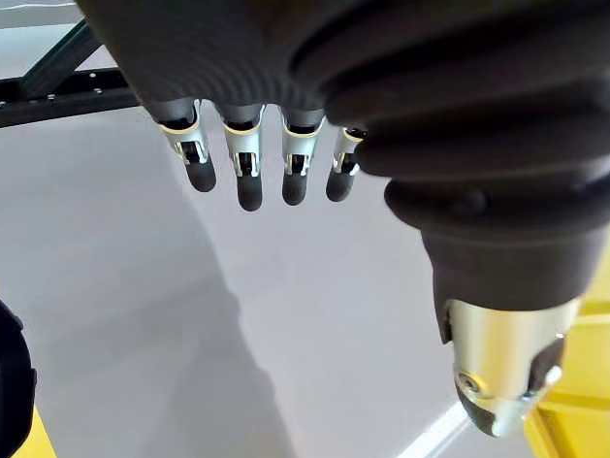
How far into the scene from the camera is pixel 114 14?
0.071 metres

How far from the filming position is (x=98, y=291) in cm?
51.8

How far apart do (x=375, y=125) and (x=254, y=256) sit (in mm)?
593

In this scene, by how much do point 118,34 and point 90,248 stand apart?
0.576 metres

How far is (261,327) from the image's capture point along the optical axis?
0.603m

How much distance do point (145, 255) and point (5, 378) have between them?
0.369 m

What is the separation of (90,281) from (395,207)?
0.606 meters

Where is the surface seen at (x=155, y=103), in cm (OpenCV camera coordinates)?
(-4.7, -4.0, 9.6)

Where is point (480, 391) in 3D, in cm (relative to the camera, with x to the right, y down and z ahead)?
(7.9, 7.3, 12.7)

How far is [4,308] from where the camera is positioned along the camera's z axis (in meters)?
0.232

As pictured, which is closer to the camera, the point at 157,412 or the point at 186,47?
the point at 186,47

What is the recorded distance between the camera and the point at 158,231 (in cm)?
58.7

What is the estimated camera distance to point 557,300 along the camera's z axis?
0.228 feet

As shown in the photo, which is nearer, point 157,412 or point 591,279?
point 591,279

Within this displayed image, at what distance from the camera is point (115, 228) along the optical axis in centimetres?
56.1

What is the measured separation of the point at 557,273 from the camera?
6.2 cm

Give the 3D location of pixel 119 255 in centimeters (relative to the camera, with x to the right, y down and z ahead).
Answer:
(-34.0, 5.0, 54.9)

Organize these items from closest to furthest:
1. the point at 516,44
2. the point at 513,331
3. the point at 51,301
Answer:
the point at 516,44
the point at 513,331
the point at 51,301

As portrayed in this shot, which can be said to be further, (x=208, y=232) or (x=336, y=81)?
(x=208, y=232)

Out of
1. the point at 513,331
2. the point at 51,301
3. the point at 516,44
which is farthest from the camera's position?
the point at 51,301

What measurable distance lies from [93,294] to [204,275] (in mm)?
181

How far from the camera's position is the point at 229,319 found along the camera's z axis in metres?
0.585

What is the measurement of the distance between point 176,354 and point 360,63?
0.592m
